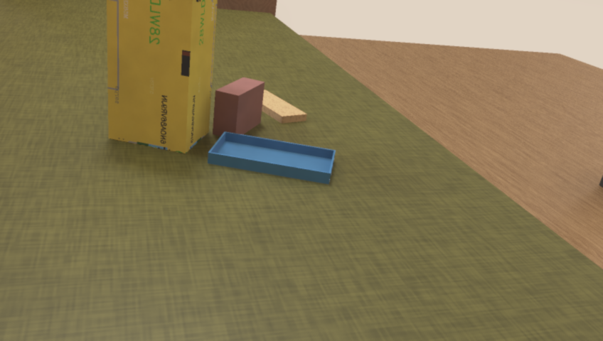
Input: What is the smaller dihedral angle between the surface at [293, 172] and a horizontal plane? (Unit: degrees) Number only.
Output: 90
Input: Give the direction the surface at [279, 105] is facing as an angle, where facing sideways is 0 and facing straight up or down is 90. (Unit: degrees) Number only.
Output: 90
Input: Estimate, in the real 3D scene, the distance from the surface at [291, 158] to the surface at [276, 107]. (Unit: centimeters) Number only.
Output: 12.6
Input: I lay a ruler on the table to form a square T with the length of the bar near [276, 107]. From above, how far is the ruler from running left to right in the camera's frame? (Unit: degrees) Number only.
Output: 38
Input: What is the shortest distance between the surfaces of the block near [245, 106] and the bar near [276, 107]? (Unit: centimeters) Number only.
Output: 2.2
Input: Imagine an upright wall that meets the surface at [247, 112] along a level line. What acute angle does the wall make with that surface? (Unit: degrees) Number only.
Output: 0
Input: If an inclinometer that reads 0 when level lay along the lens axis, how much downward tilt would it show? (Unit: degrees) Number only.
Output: 24
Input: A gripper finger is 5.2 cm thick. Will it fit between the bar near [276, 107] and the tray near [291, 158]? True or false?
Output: true
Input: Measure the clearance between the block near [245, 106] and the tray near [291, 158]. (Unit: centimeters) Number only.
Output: 0.9
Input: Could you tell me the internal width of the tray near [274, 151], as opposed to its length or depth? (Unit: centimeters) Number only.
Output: 5.2
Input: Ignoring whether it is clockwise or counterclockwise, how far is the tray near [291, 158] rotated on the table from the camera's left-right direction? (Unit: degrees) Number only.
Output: 8
